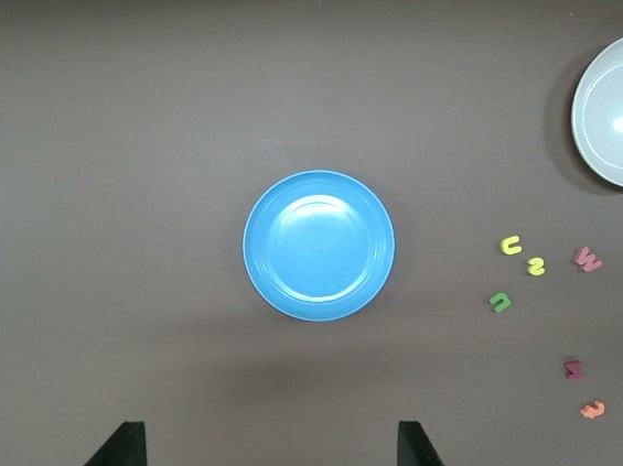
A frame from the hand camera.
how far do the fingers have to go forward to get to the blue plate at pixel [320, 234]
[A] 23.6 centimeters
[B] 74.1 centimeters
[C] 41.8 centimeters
C
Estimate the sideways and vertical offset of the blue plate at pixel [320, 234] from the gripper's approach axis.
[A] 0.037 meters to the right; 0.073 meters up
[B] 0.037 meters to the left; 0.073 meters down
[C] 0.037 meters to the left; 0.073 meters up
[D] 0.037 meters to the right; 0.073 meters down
A
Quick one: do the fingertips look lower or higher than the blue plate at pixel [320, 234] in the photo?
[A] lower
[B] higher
A
